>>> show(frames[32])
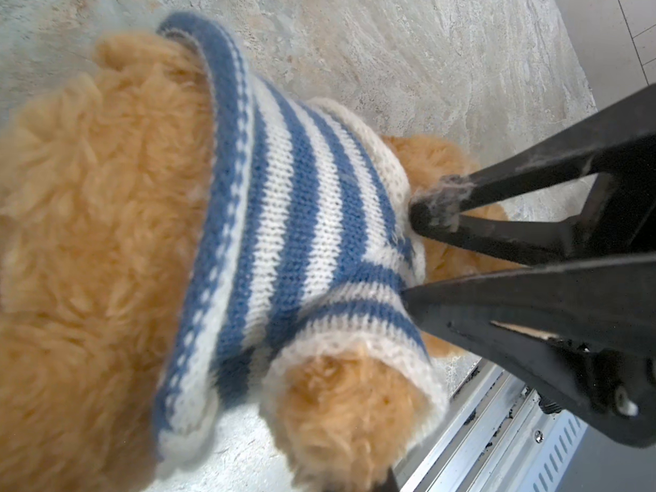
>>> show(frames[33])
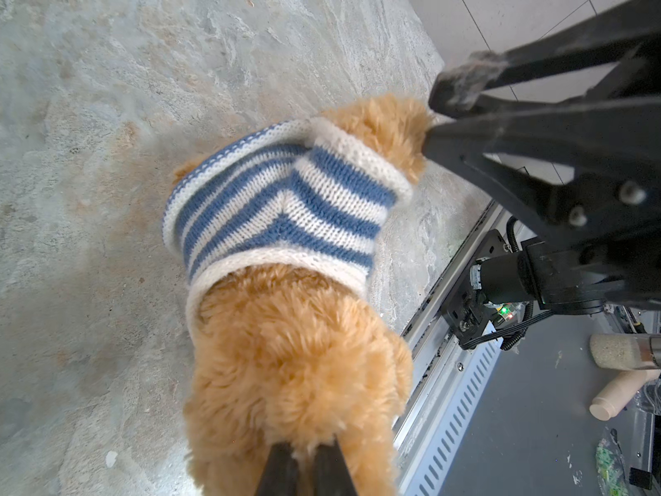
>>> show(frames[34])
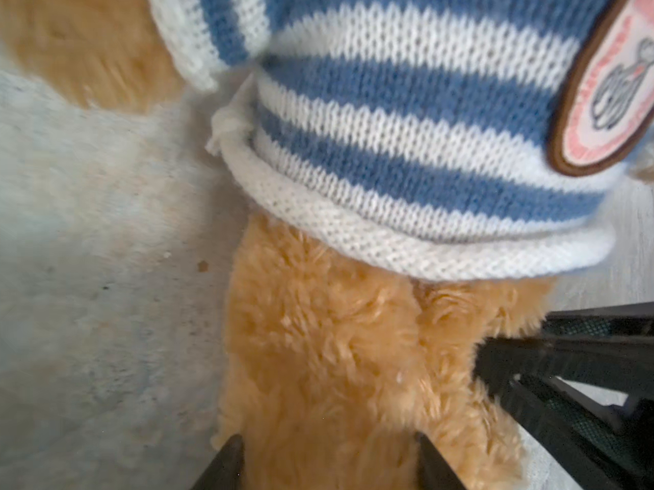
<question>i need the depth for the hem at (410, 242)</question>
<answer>7.9 cm</answer>
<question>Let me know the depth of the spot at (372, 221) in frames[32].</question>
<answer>10.5 cm</answer>
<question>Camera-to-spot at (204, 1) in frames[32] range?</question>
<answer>23.6 cm</answer>
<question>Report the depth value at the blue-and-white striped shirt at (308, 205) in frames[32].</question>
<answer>9.2 cm</answer>
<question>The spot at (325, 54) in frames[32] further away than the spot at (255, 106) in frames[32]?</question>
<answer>yes</answer>
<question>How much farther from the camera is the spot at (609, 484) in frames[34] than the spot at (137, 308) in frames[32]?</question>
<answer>2.3 cm</answer>
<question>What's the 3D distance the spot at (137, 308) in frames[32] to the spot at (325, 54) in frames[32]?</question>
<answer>24.5 cm</answer>
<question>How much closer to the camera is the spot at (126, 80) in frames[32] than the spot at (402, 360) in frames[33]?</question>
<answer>2.5 cm</answer>
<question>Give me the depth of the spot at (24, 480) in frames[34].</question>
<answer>8.6 cm</answer>
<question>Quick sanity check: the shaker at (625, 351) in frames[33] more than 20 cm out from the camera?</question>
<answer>yes</answer>
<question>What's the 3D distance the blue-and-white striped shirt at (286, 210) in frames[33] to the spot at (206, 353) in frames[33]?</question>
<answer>6.2 cm</answer>
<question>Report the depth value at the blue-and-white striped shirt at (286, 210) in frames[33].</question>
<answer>11.0 cm</answer>
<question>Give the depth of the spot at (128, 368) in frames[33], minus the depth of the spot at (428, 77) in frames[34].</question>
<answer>12.4 cm</answer>
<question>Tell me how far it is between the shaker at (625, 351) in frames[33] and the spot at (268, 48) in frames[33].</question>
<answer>75.3 cm</answer>
